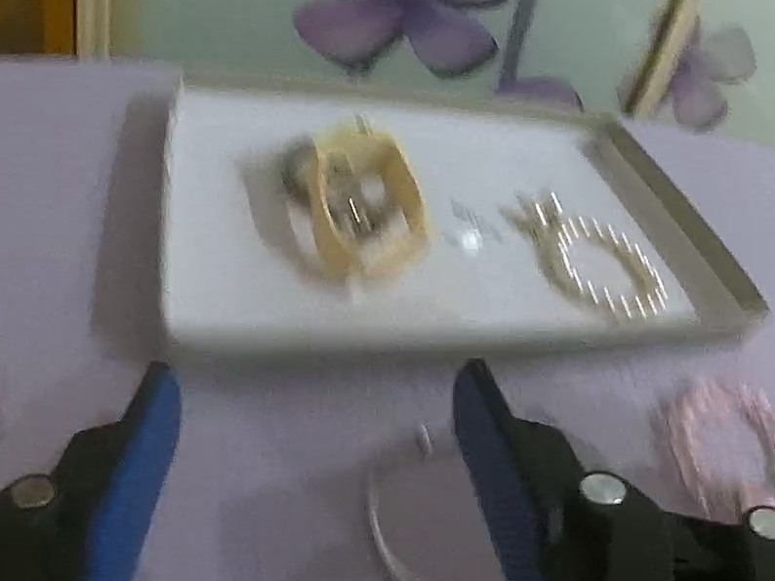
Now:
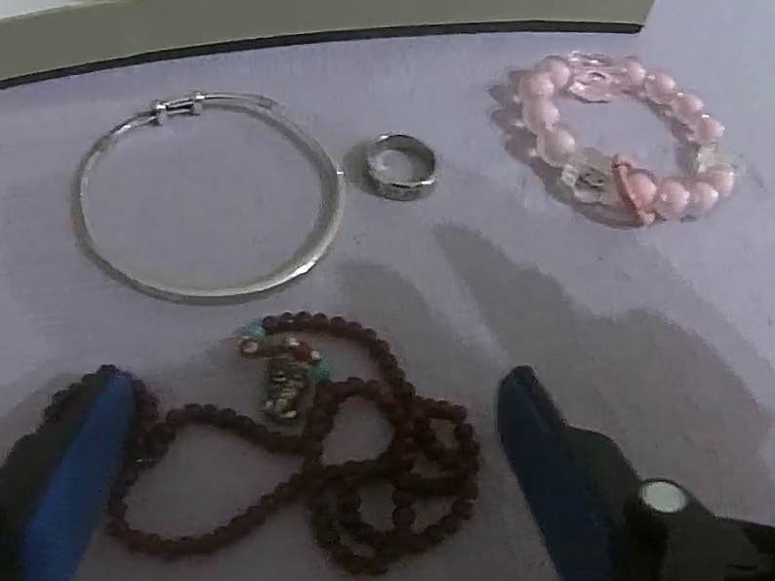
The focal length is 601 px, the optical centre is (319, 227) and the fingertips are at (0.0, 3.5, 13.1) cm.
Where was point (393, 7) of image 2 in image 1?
[578, 334]
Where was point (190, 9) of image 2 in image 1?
[422, 330]
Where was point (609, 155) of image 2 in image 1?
[725, 477]
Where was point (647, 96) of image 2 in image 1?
[751, 417]
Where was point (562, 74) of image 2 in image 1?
[700, 406]
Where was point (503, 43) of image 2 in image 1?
[651, 365]
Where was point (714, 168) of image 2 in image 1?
out of view
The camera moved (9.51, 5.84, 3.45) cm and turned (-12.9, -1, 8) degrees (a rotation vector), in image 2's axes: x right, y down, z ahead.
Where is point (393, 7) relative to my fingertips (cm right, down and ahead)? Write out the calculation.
Match in image 1: (578, 334)
Lens distortion: too large to triangulate
Depth by eye ≈ 19.6 cm
Right of the camera ≈ 2.6 cm
Down from the camera ≈ -7.6 cm
From the fingertips = (right, down, depth) - fingertips = (2.6, -7.6, 19.6) - (0.0, 3.5, 13.1) = (2.6, -11.1, 6.5) cm
Would closing now pinch that exact spot? no
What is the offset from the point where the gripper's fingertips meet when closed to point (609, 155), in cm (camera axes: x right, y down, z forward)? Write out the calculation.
Match in image 1: (725, 477)
Lens distortion: too large to triangulate
Depth by eye ≈ 17.5 cm
Right of the camera ≈ 9.3 cm
Down from the camera ≈ -2.3 cm
From the fingertips = (right, down, depth) - fingertips = (9.3, -2.3, 17.5) - (0.0, 3.5, 13.1) = (9.3, -5.8, 4.4) cm
Would closing now pinch that exact spot? no
